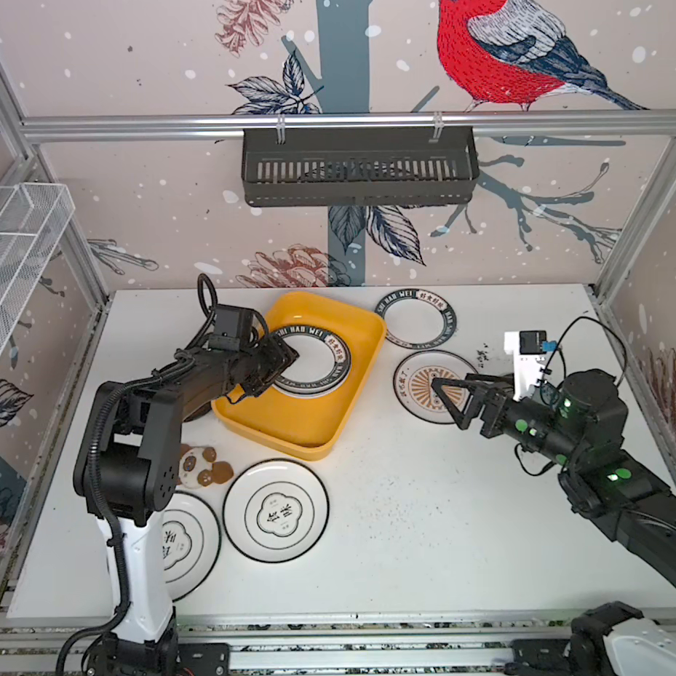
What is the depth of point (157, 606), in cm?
63.9
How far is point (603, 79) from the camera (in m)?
0.912
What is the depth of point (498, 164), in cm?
103.5
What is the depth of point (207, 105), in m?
0.941
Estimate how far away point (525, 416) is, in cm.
66.5
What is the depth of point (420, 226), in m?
1.151
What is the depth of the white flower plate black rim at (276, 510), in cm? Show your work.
Real size ≈ 17.3 cm
Opposite edges: (238, 548), (313, 472)
Size in the image = √((313 - 238)² + (548 - 472)²) = 107 px
Focal length ≈ 530 px
Depth = focal length · real size / size in the image = 530 · 17.3 / 107 = 85.7 cm
